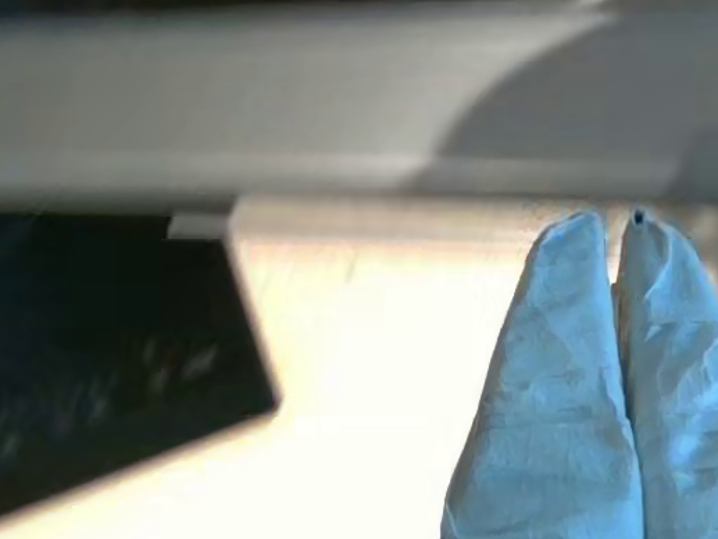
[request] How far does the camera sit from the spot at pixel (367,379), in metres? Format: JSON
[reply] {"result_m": 0.473}
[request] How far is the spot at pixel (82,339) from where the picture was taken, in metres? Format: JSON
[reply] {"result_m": 0.563}
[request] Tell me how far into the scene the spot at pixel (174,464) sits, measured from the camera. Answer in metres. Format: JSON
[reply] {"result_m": 0.536}
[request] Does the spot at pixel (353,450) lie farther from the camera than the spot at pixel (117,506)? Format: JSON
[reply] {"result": false}
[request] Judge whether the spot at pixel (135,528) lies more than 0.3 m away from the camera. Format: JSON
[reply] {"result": true}
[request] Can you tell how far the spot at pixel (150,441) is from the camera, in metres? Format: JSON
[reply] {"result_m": 0.542}
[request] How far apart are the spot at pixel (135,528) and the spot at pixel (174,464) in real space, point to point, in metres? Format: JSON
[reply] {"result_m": 0.050}
